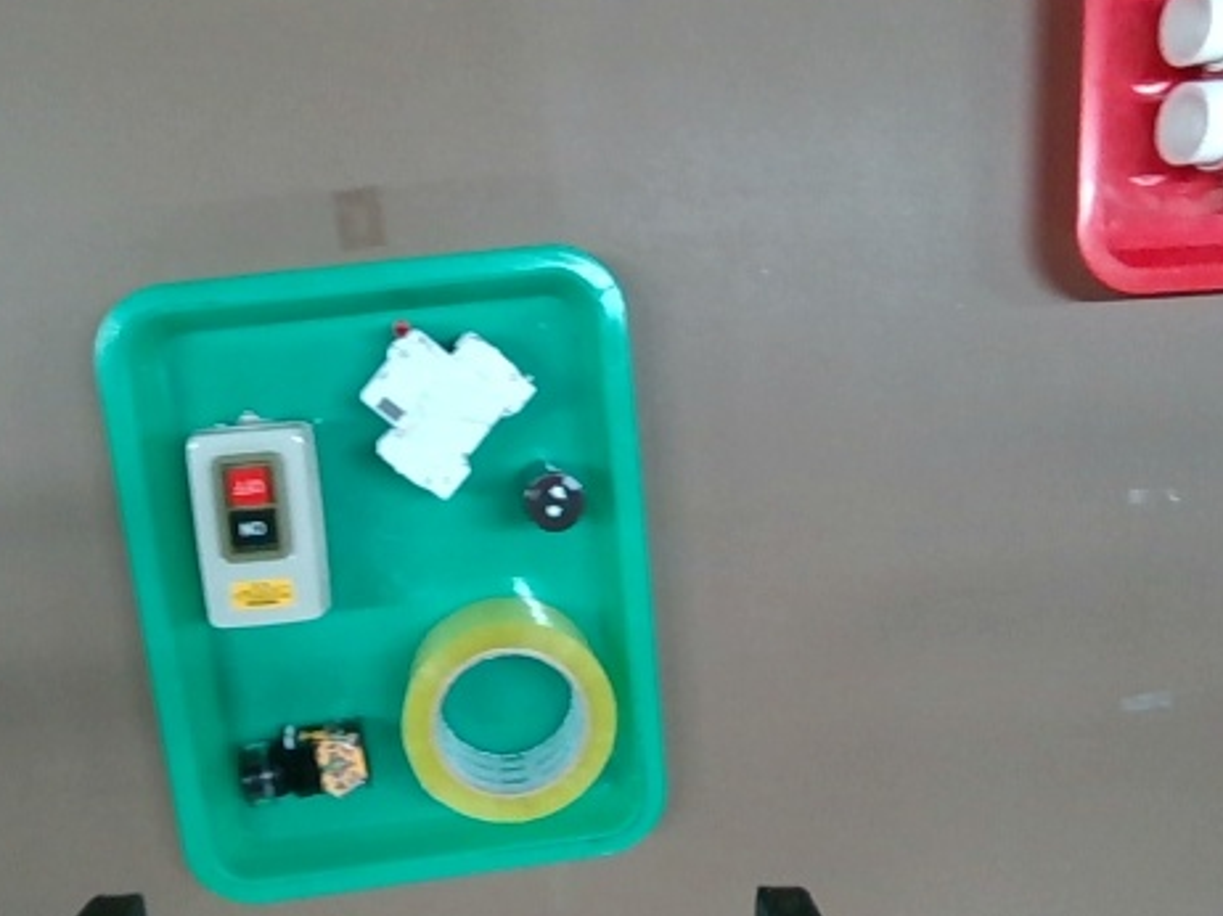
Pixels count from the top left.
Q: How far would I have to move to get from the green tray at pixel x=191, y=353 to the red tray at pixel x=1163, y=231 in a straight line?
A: 529 millimeters.
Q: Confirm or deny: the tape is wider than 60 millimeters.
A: Yep.
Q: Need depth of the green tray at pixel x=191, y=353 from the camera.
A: 528 millimeters.
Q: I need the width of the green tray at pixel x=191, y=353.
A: 263 millimeters.
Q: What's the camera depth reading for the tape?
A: 547 millimeters.
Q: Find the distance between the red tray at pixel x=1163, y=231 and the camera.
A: 560 millimeters.
